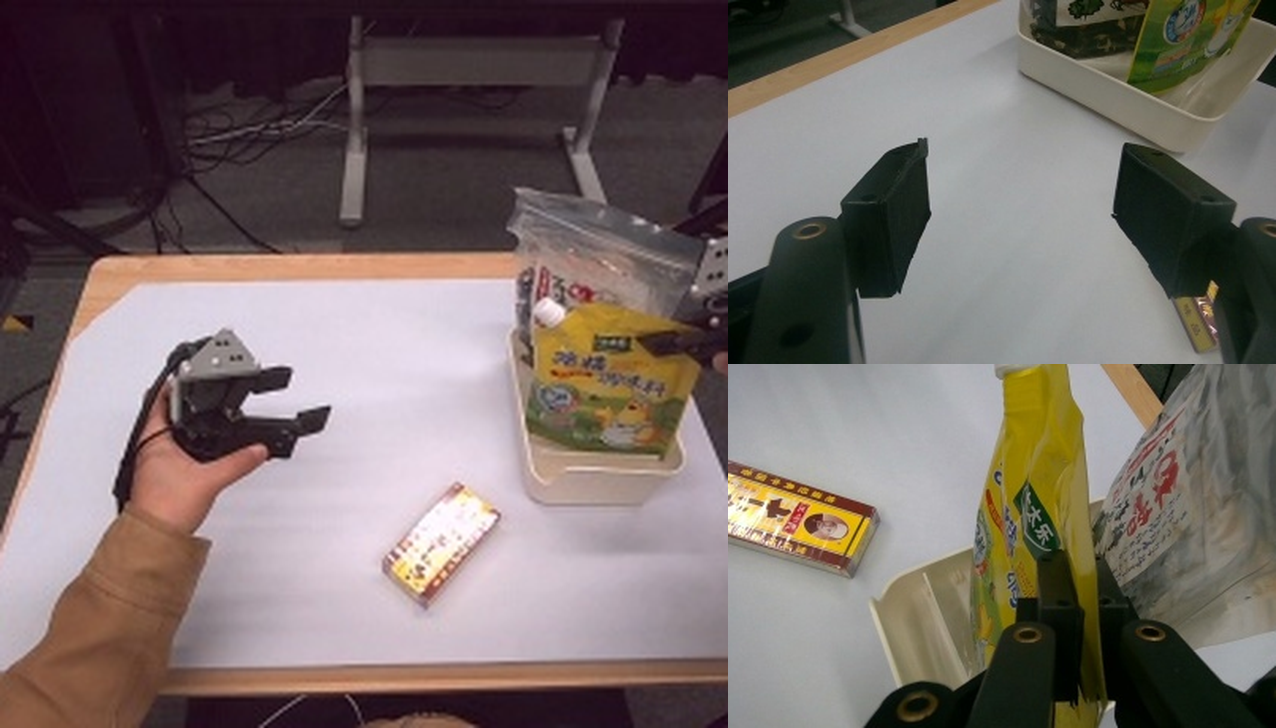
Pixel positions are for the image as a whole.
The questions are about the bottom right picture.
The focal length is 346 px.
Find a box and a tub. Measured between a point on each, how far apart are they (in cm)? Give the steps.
Box: pixel (787, 515), depth ≈ 27.0 cm
Tub: pixel (918, 617), depth ≈ 28.0 cm
Gap in the image plane ≈ 13.1 cm
Depth gap = 28.0 - 27.0 = 1.0 cm
Total distance = sqrt(gap in the image plane^2 + depth gap^2) = sqrt(13.1^2 + 1.0^2) = 13.1 cm
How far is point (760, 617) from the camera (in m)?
0.261
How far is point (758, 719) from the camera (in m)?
0.240
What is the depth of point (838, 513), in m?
0.281
